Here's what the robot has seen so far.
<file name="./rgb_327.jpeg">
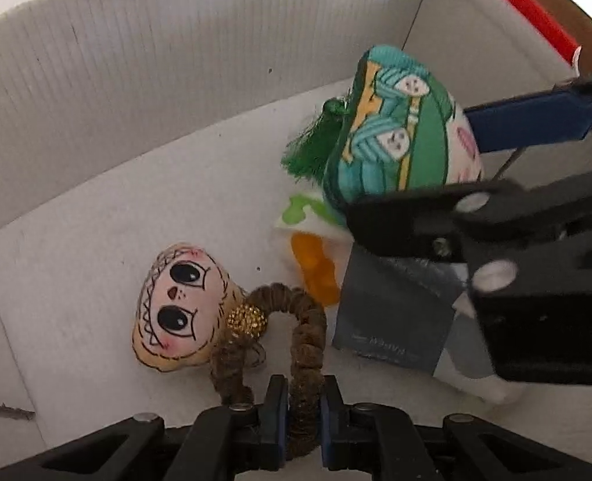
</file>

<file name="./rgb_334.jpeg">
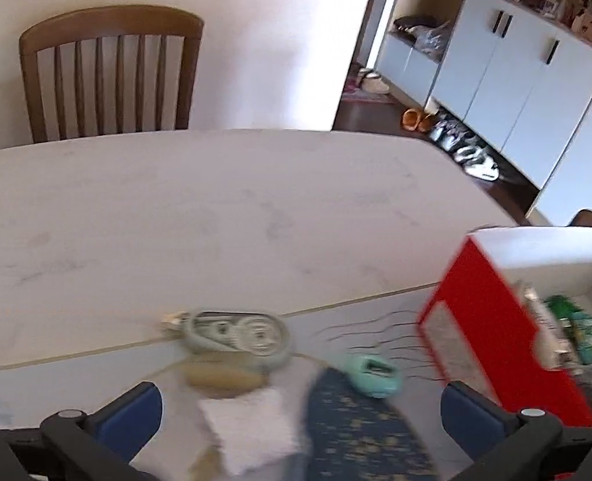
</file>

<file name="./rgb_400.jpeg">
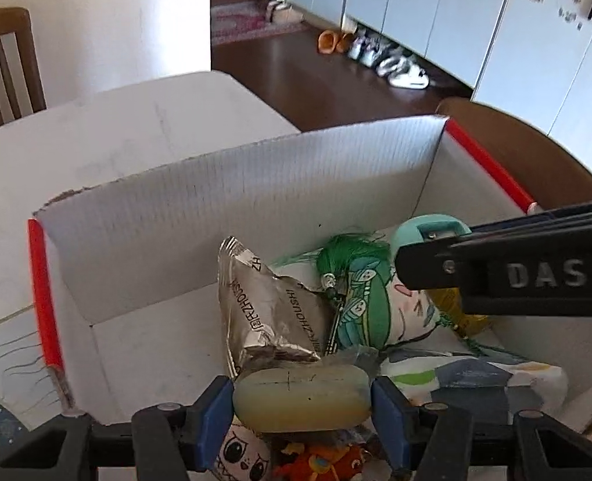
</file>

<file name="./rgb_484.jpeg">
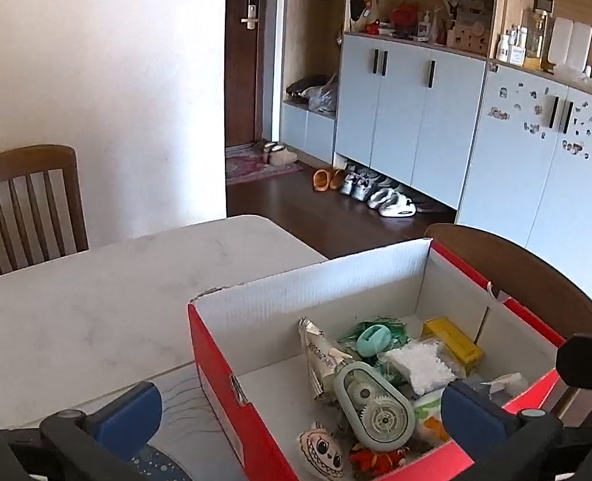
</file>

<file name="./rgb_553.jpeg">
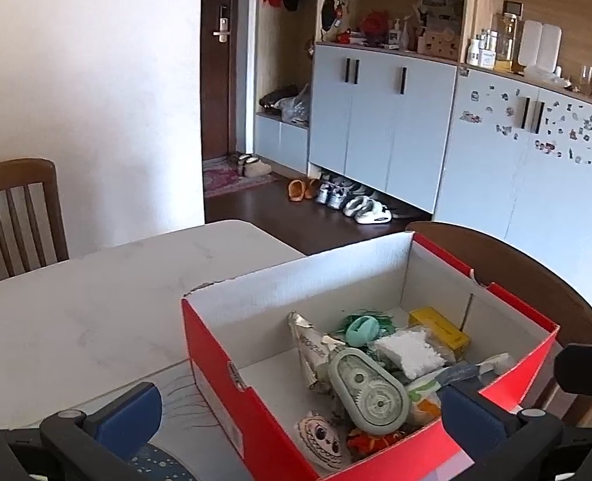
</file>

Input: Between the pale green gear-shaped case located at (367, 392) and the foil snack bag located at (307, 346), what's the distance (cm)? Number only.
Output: 9
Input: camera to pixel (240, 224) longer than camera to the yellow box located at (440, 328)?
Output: yep
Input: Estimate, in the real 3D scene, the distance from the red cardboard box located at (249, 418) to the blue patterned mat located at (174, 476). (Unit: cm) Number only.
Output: 10
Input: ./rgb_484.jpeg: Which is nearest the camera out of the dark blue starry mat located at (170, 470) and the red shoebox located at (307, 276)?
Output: dark blue starry mat
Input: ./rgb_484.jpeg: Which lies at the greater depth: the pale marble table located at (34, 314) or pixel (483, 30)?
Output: pixel (483, 30)
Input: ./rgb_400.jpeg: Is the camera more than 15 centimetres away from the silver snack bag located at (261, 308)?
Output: yep
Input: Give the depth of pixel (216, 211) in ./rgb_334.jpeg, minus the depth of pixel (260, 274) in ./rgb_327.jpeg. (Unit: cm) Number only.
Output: 23
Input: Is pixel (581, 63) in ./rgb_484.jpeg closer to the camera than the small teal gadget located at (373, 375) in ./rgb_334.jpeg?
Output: nope
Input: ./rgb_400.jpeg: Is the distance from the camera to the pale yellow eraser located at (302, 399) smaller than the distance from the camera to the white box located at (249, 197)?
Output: yep
